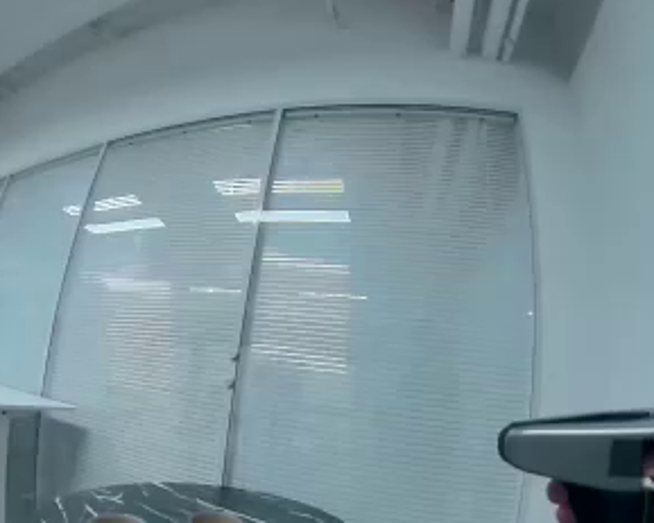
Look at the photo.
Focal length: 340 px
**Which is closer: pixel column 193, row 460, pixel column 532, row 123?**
Pixel column 193, row 460 is in front.

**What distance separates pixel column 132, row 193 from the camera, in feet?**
Close to 5.5 feet.

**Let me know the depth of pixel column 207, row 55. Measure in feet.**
Approximately 6.6 feet.

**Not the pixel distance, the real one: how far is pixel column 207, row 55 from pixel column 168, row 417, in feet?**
Best guess: 6.9 feet.

